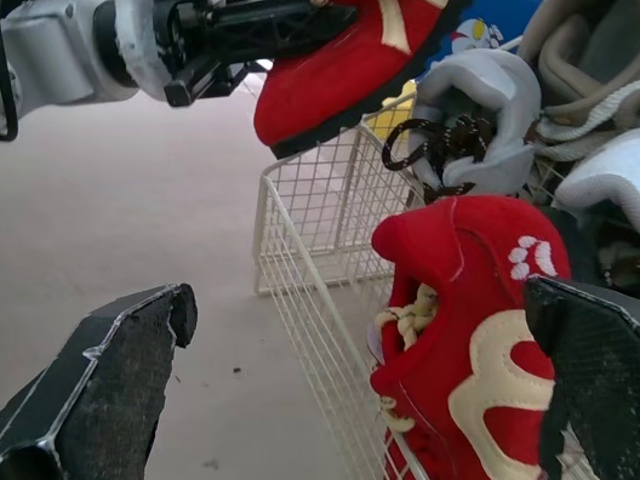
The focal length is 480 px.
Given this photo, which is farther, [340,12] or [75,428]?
[340,12]

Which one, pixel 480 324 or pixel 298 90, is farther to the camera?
pixel 298 90

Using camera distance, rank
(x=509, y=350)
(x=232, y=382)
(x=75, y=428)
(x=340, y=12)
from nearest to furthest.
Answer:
(x=75, y=428) < (x=509, y=350) < (x=340, y=12) < (x=232, y=382)

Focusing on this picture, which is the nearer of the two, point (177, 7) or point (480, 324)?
point (480, 324)

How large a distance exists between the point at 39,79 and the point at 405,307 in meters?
0.241

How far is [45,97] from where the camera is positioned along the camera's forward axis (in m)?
0.274

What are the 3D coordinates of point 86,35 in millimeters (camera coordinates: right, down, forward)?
(-129, -113, 259)

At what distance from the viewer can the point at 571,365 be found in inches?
3.47

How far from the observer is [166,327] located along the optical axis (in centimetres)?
9.1

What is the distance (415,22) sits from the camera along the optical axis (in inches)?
7.70

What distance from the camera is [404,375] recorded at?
0.543ft

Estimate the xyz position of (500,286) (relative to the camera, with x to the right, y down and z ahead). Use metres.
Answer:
(0.054, 0.014, 0.143)

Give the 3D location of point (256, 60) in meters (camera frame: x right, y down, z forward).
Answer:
(-0.033, -0.093, 0.244)

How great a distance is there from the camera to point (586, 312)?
83mm

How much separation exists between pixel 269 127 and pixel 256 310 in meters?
0.182

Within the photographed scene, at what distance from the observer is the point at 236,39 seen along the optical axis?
238 millimetres

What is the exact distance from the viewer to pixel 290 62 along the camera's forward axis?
0.233m

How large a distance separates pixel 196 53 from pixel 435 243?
0.558 feet

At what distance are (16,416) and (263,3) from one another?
21.8 centimetres

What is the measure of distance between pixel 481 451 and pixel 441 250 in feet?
0.214

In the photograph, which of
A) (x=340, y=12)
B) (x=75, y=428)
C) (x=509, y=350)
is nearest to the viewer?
(x=75, y=428)

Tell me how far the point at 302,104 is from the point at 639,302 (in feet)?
0.576

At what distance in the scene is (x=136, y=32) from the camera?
0.241m
